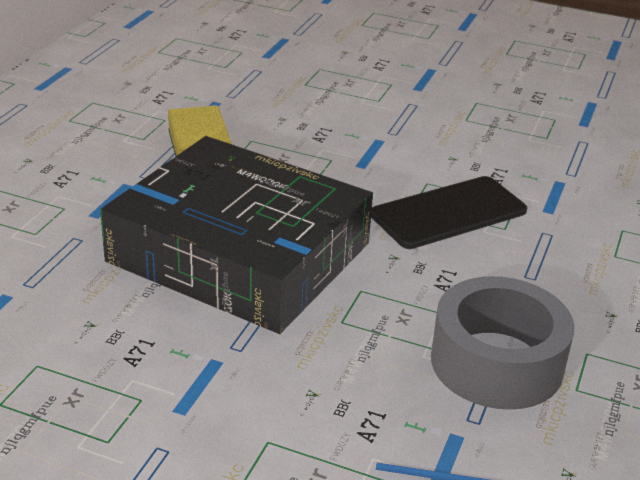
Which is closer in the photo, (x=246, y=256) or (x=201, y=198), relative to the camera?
(x=246, y=256)

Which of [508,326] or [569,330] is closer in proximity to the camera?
[569,330]

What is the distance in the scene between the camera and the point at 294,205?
0.918 metres

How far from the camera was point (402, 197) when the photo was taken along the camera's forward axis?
104.6 centimetres

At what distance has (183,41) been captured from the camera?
4.370 feet

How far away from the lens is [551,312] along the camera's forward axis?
82.5 centimetres

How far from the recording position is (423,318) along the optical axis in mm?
888

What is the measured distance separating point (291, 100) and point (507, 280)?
0.446 m

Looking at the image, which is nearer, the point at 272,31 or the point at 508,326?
the point at 508,326

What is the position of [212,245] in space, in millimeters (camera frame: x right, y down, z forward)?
(-90, 5, 863)

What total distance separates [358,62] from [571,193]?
362 millimetres

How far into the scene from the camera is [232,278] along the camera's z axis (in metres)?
0.858

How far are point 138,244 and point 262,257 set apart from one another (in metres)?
0.120

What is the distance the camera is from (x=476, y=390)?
797 millimetres

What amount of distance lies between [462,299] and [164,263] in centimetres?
25.8

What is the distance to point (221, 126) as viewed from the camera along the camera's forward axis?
3.586 feet

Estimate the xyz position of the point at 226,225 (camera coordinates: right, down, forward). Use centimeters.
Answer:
(-8.0, -1.2, 88.8)
